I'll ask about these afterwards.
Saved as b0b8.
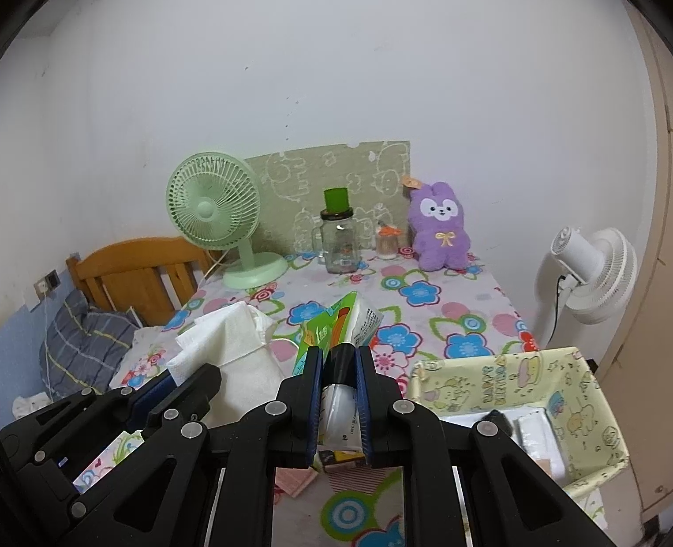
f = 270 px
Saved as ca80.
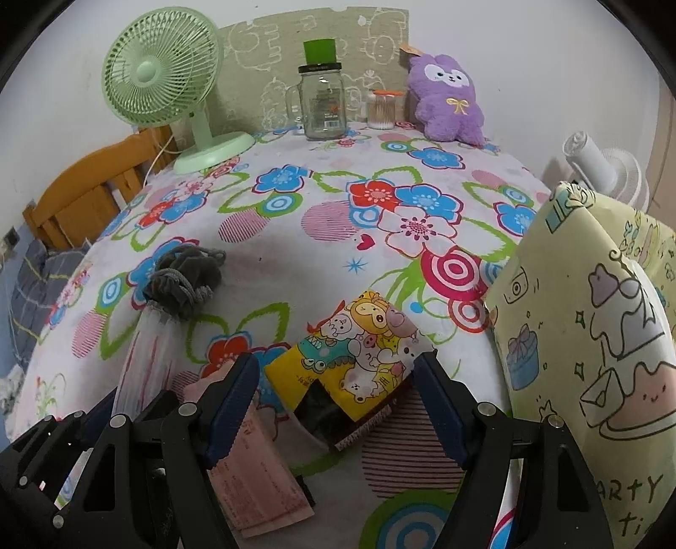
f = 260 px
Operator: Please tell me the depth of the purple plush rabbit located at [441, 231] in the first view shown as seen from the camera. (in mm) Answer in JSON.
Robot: {"result_mm": 560}
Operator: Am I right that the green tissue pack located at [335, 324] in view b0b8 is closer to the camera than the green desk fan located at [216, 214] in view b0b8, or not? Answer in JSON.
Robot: {"result": true}
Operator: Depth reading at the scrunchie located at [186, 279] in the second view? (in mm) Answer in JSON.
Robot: {"result_mm": 151}
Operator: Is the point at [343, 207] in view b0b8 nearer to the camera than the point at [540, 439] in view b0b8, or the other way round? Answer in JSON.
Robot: {"result": "point at [540, 439] in view b0b8"}
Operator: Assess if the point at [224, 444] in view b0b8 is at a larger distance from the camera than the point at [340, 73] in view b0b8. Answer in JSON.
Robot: {"result": false}
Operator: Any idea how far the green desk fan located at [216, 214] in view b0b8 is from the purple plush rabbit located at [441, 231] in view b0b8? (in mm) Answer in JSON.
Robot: {"result_mm": 469}
